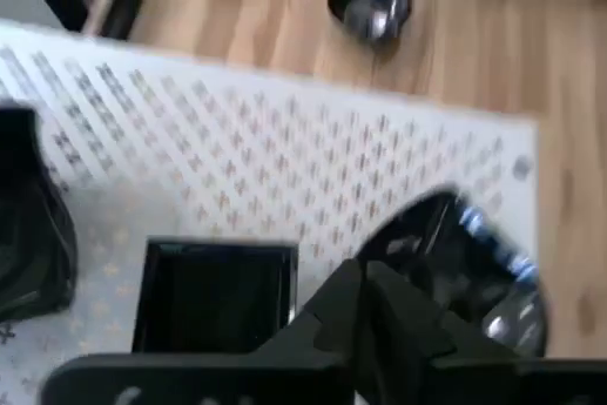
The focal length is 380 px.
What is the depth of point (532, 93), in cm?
40.8
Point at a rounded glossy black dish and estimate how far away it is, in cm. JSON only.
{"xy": [472, 270], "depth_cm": 15.5}
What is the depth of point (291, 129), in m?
0.194
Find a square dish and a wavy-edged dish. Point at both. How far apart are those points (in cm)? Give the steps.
Square dish: at (216, 292), depth ≈ 15.9 cm
Wavy-edged dish: at (4, 245), depth ≈ 14.4 cm
Offset in the image plane ≈ 8.0 cm
Depth offset = 15.9 - 14.4 = 1.5 cm
Total distance = √(offset in the image plane² + depth offset²) = √(8.0² + 1.5²) = 8.1 cm
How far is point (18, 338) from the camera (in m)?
0.152
